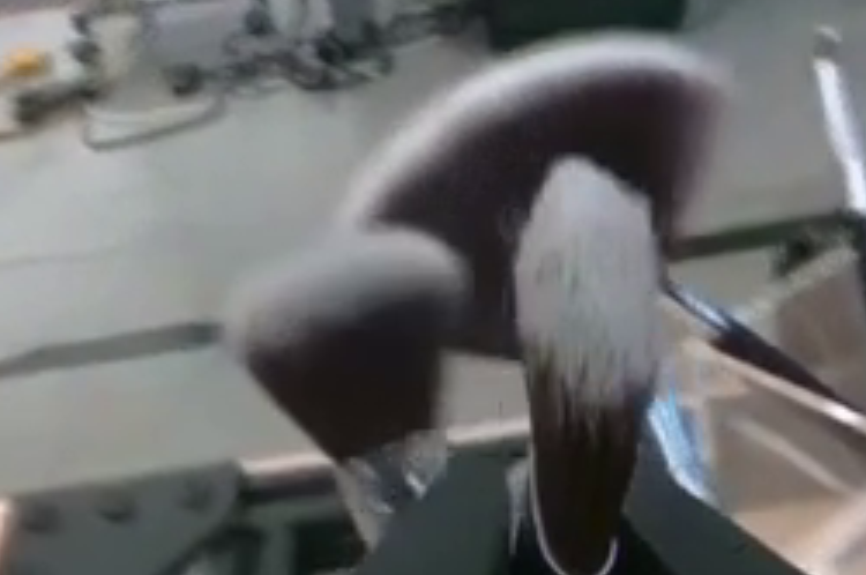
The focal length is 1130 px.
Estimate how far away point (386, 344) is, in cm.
14.2
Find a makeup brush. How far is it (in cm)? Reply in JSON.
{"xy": [344, 316], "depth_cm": 13.9}
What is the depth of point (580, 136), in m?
0.170
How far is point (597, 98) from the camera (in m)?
0.169
